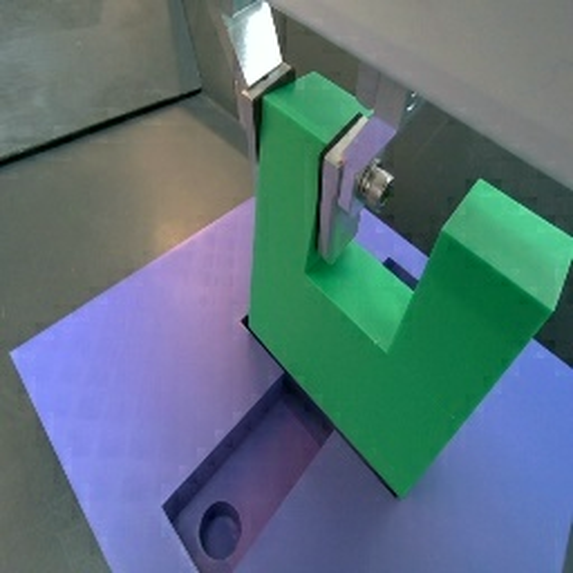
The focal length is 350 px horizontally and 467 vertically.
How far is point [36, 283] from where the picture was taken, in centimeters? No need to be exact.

26 centimeters

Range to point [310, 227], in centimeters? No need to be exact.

13 centimeters

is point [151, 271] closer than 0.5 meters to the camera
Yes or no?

yes

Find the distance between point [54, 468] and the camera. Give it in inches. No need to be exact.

8 inches

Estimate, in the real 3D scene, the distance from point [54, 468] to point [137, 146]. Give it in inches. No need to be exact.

11 inches

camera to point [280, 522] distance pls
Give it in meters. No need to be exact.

0.14 meters

